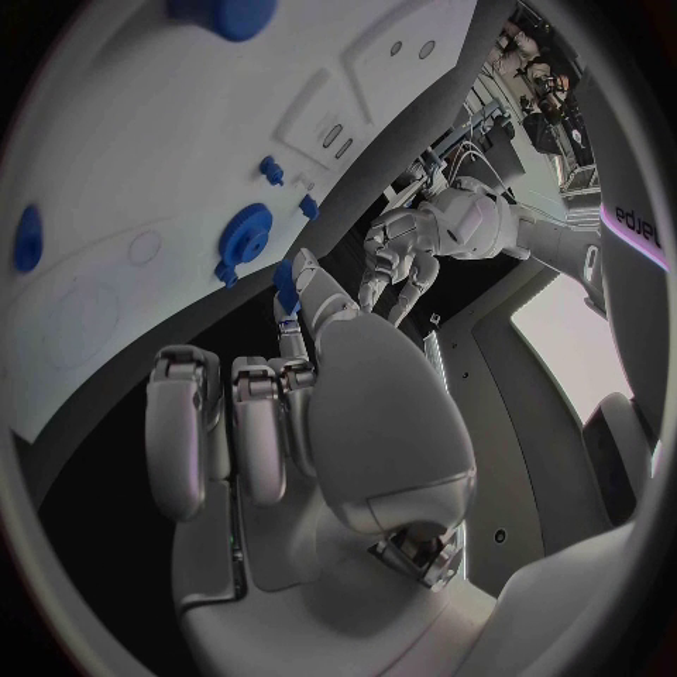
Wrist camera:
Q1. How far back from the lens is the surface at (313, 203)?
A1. 8.4 inches.

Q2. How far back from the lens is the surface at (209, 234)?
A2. 5.1 inches.

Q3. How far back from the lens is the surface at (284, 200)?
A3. 7.3 inches.

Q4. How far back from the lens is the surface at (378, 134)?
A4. 8.3 inches.

